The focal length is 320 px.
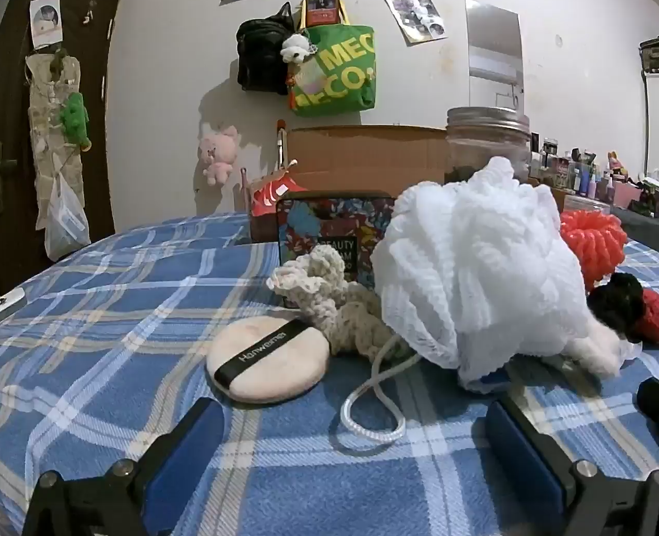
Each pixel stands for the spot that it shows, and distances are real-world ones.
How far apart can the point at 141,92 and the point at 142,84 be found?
42 mm

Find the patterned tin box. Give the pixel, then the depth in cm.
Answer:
[333,231], 17.8 cm

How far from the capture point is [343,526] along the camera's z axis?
65mm

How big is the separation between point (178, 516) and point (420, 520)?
69 mm

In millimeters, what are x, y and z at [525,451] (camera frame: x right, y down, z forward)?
(55, 50, 66)

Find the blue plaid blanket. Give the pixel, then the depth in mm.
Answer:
(147, 314), 187 mm

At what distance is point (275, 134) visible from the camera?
1.28 metres

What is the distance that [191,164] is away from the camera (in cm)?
131.8

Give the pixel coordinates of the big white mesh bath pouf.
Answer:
(473,272)

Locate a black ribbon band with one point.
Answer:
[261,353]

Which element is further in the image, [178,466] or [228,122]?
[228,122]

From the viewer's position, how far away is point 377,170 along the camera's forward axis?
513mm

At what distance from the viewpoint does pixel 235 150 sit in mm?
1263

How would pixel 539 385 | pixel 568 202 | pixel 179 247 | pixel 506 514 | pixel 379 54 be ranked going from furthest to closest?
pixel 379 54, pixel 179 247, pixel 568 202, pixel 539 385, pixel 506 514

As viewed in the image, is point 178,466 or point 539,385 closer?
point 178,466

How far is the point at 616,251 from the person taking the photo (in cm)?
12.2

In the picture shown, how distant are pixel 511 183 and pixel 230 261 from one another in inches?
8.75

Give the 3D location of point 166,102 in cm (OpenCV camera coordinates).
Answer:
(-77.1, -80.0, 120.9)

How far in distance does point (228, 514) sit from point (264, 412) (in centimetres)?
4.4

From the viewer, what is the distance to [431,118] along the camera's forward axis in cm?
123.3

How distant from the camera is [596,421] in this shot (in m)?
0.08
